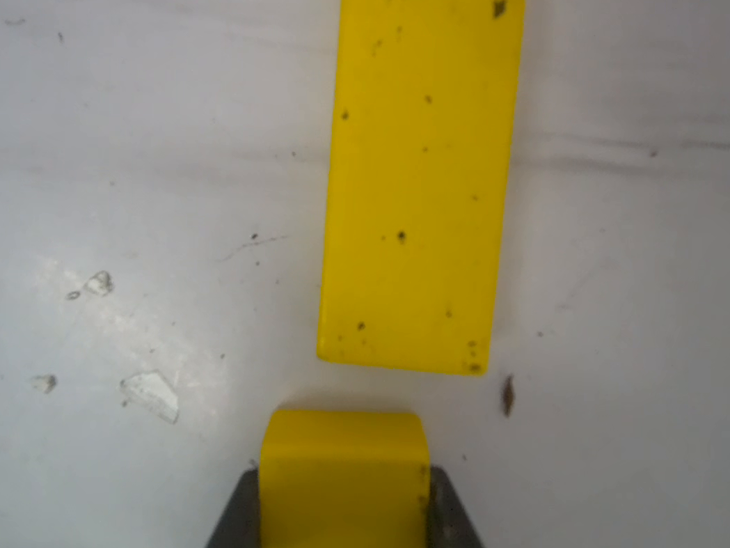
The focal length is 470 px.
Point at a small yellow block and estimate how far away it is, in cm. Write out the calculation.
Position in the image: (431, 40)
Endpoints: (331, 168), (505, 182)
Span in the image = sqrt((505 - 331)**2 + (182 - 168)**2) = 175 px
Actual span ~ 2.9 cm
Depth = focal length * actual span / span in the image = 470 * 2.9 / 175 = 7.8 cm
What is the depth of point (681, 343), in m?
0.094
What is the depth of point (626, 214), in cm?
9.2
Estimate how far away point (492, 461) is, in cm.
9.7
